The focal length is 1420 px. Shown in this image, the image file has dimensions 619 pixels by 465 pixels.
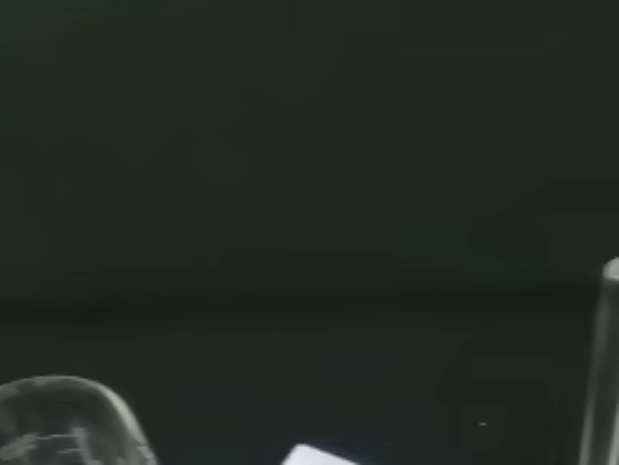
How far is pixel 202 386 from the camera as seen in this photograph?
597 millimetres

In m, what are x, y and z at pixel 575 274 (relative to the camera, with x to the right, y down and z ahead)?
(0.117, 0.018, 0.619)

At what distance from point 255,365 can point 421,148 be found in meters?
0.157

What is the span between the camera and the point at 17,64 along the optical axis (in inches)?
31.13

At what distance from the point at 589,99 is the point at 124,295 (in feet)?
0.823

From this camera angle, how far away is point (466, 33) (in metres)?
0.765

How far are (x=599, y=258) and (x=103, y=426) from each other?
0.823ft

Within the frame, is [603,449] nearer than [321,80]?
Yes

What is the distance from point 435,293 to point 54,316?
0.169 metres

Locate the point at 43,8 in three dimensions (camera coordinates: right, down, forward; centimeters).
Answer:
(-15.0, -12.7, 83.0)

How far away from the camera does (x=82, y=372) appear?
611 mm

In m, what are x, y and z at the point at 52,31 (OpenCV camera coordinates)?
(-0.141, -0.111, 0.810)

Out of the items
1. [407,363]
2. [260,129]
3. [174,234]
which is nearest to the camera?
[407,363]

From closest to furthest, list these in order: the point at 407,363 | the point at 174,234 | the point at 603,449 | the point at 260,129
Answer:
the point at 603,449, the point at 407,363, the point at 174,234, the point at 260,129

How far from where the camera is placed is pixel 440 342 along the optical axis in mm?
598

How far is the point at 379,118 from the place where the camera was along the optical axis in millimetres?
719

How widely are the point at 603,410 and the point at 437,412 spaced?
28.1 centimetres

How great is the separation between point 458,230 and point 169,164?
15.3 cm

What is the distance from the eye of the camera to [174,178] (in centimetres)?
70.2

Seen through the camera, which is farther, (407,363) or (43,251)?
(43,251)

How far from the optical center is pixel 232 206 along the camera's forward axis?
2.236 feet

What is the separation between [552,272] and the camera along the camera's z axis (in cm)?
62.2

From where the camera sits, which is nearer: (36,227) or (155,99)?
(36,227)
